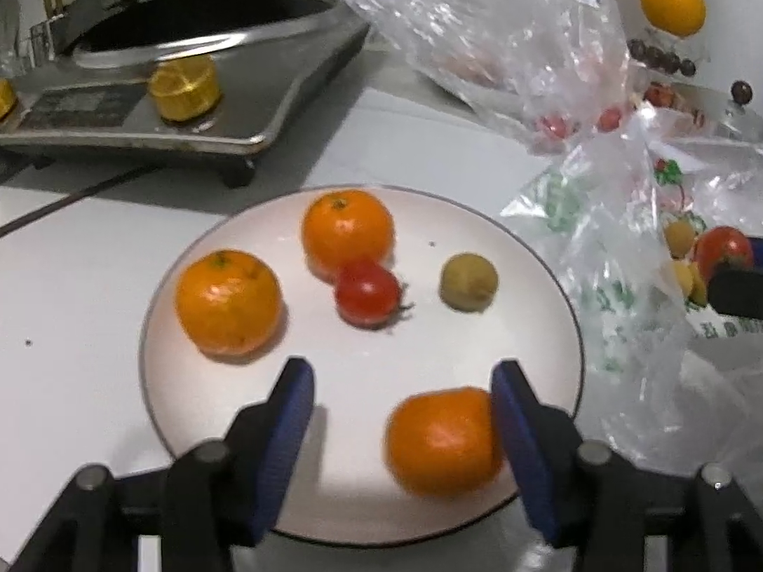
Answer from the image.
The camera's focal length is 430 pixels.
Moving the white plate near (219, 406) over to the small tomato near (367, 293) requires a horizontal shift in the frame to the right.
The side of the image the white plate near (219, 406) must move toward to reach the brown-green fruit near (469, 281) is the right.
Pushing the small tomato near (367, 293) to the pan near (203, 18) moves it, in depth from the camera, farther
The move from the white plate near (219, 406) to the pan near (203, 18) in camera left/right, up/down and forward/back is 4 inches to the left, 10 inches up and 6 inches forward.
